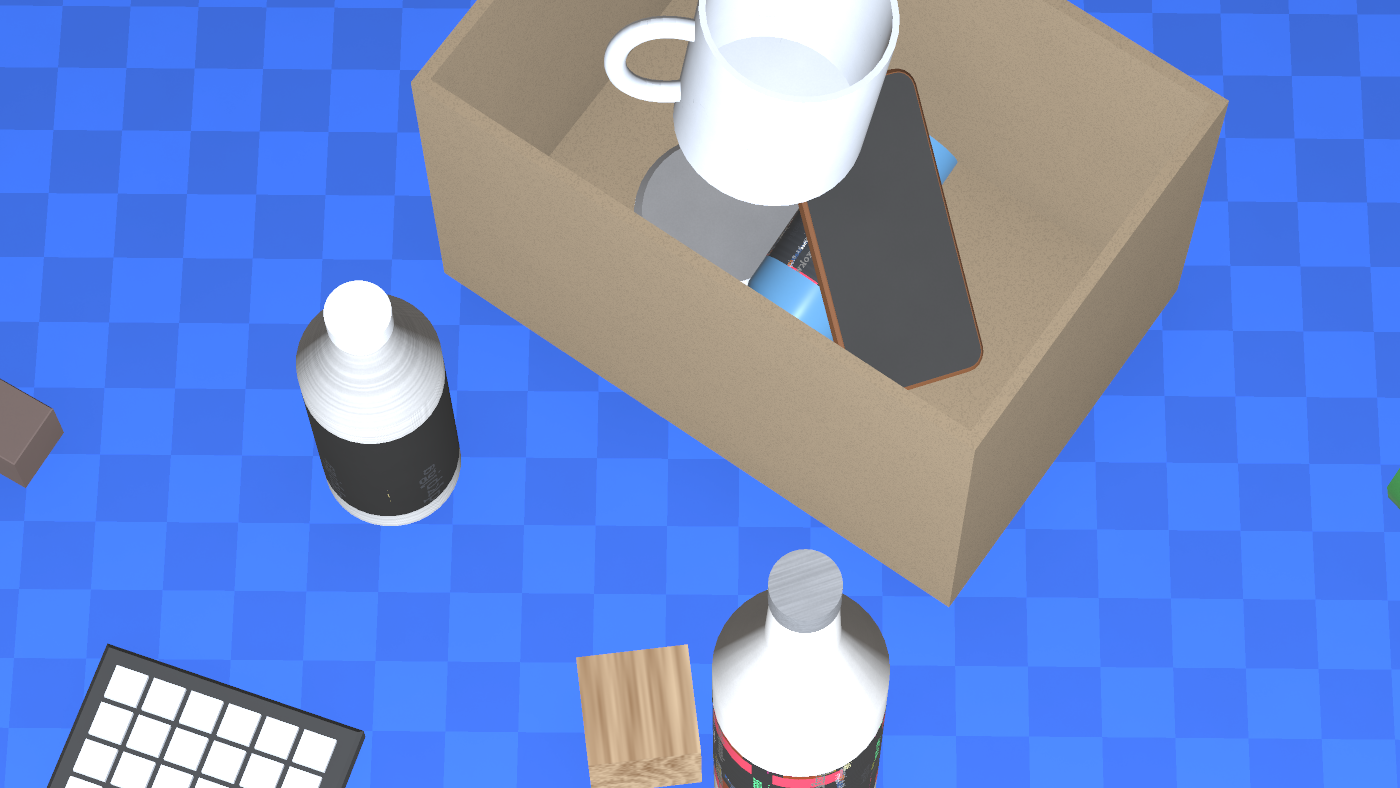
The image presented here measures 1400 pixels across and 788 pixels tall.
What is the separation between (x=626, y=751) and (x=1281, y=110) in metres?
0.48

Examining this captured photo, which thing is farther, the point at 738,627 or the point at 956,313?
the point at 956,313

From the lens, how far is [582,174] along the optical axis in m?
1.99

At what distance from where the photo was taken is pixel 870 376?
171.9cm

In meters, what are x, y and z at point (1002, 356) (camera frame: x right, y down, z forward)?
(0.147, -0.018, 1.954)

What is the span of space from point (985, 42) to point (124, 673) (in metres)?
0.50

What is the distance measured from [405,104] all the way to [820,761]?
469 millimetres

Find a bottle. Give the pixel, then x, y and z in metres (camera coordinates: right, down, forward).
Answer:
(379, 405), at (-0.143, 0.005, 1.794)

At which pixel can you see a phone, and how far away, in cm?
(894, 252), 185.5 cm

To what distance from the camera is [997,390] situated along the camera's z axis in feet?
6.39

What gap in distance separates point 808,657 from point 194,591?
39.8cm

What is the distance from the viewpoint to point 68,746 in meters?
1.88

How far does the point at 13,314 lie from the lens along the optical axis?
196.9 cm

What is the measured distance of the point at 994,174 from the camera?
1.98 metres

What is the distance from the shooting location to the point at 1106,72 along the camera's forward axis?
1802 mm

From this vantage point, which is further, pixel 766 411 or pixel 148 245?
pixel 148 245

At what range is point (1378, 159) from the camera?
1.99 metres

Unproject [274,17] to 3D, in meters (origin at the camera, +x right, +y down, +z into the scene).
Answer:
(-0.215, -0.190, 2.026)

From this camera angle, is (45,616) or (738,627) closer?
(738,627)
